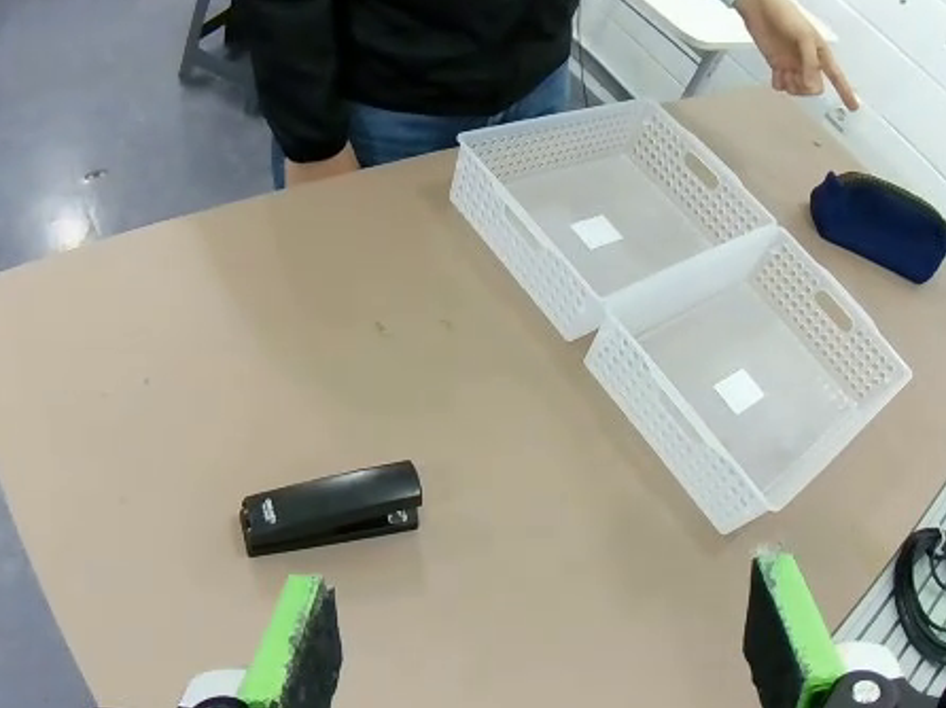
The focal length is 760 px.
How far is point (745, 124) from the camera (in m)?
1.040
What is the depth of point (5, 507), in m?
1.170
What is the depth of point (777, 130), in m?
1.071
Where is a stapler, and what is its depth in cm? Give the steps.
Position in the image: (329, 509)
Endpoints: (240, 524), (420, 493)
Span in pixels = sqrt((420 - 240)**2 + (524 - 493)**2) = 183 px
True span ~ 11.5 cm
Distance = focal length * true span / span in pixels = 760 * 11.5 / 183 = 47.8 cm
